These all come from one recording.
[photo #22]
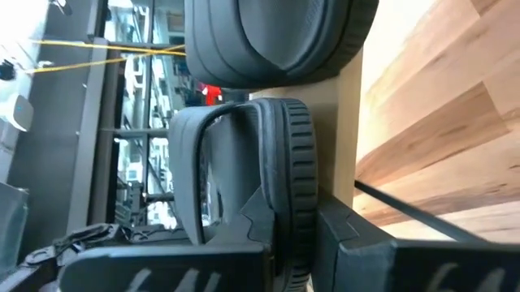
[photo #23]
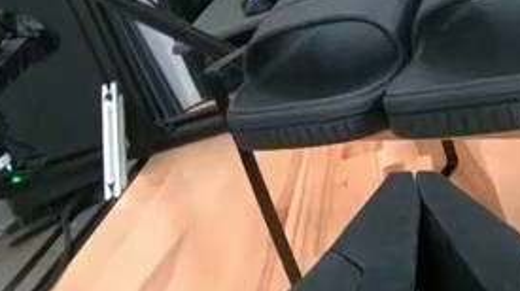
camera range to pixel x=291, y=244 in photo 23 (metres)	0.51
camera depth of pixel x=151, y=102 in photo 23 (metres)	0.85
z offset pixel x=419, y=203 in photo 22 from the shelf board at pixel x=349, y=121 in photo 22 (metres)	0.14
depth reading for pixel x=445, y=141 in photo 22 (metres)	0.23
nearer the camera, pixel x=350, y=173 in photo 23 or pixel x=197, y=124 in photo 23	pixel x=350, y=173 in photo 23
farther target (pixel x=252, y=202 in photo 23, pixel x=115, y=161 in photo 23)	pixel x=115, y=161 in photo 23
